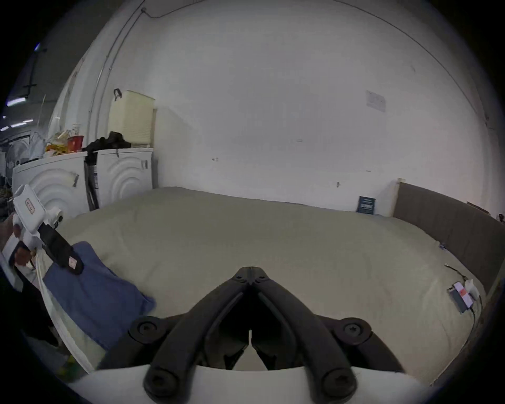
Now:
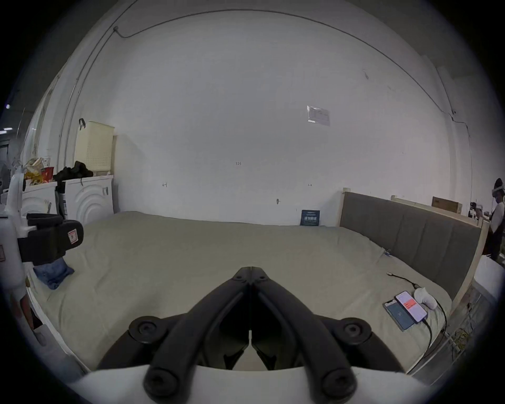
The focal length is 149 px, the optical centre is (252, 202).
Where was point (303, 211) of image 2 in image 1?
[360, 198]
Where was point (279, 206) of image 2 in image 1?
[337, 190]
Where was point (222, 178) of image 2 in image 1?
[282, 155]
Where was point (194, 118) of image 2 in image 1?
[250, 90]
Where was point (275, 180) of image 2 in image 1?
[336, 161]
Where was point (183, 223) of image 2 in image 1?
[238, 200]
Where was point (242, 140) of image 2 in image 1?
[304, 117]
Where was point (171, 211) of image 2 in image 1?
[221, 188]
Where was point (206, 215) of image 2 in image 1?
[260, 194]
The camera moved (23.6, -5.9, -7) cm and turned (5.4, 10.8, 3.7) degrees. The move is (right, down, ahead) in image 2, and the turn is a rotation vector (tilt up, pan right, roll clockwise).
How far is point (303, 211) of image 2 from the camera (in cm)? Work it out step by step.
In image 1: (360, 198)
Lens distortion: too large to triangulate
Depth by eye ≈ 123.6 cm
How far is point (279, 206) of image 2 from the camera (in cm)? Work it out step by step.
In image 1: (337, 190)
Lens distortion: too large to triangulate
Depth by eye ≈ 122.1 cm
